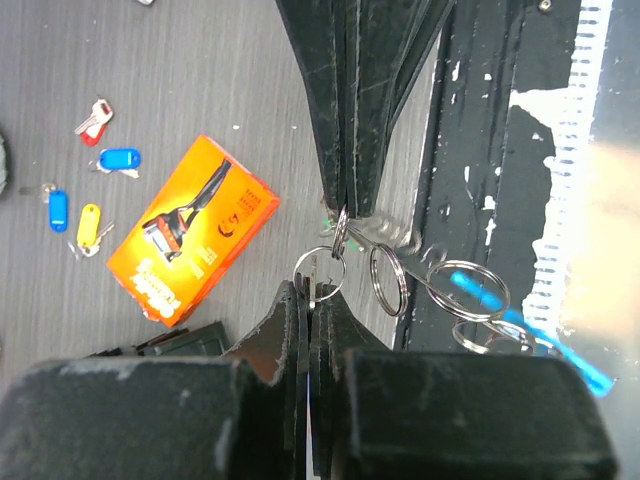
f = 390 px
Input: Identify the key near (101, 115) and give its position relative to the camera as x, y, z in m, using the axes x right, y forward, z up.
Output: (-0.240, 0.426, 0.139)
